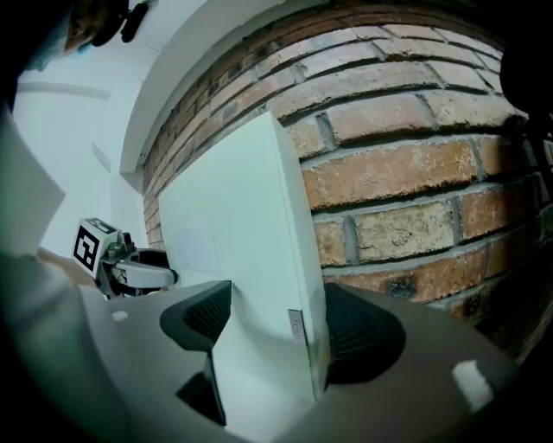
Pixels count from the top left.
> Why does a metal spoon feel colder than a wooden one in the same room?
Metal conducts heat away from your hand faster than wood does.
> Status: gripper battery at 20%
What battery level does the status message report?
20%
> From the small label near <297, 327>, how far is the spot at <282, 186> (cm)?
It comes to 9.4cm.
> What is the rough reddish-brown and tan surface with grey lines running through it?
A brick wall
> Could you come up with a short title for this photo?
Gripper at Work Indoors
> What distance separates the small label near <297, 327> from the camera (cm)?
It's roughly 7.4cm from the lens.
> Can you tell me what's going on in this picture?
A fisheye view shows a gripper with black fingers around a pale, flat-sided object beside a brick wall, with another device bearing a black-and-white marker in the background.
